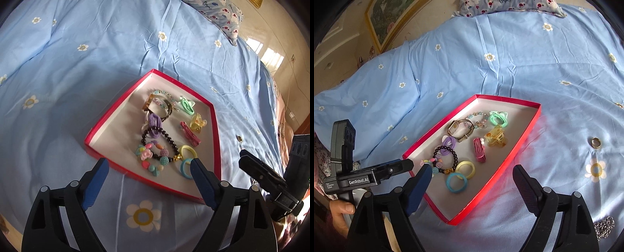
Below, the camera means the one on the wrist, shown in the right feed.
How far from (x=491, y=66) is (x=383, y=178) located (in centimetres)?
51.4

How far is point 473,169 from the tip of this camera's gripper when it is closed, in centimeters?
7.2

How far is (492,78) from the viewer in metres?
0.465

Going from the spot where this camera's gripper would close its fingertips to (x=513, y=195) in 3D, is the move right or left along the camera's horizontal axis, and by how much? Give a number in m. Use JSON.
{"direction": "right", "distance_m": 0.056}

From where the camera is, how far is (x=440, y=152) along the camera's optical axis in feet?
0.843

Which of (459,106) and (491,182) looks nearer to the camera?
(491,182)

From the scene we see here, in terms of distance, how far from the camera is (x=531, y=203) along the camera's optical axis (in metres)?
0.066

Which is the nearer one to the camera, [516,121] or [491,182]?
[491,182]

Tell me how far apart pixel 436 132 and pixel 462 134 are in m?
0.077

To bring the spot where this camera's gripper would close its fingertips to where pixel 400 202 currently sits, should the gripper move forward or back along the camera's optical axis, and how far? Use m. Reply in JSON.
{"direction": "back", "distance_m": 0.071}

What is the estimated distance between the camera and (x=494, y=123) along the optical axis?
0.858 feet

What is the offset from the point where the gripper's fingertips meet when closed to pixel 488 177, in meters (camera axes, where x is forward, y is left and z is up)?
(0.051, -0.026, -0.034)

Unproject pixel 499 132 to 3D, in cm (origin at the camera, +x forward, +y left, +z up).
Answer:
(21.9, -5.2, 0.1)

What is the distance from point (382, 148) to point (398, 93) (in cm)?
40.3

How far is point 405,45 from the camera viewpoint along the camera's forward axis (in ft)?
2.252

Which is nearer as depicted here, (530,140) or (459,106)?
(530,140)

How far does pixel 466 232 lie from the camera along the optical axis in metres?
0.118

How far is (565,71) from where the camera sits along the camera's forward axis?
0.947ft

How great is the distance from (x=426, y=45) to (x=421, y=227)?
2.800 feet

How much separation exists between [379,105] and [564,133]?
2.892 ft

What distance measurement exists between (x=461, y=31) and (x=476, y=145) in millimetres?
569

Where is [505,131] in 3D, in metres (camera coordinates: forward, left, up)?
(0.244, -0.072, 0.003)

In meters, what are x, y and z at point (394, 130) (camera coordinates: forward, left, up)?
(0.562, 0.426, 0.016)

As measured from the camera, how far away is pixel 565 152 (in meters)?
0.150

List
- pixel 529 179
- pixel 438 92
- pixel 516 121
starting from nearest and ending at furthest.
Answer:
pixel 529 179 < pixel 516 121 < pixel 438 92

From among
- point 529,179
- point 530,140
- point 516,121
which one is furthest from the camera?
point 516,121

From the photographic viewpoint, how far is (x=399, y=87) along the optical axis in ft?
2.242
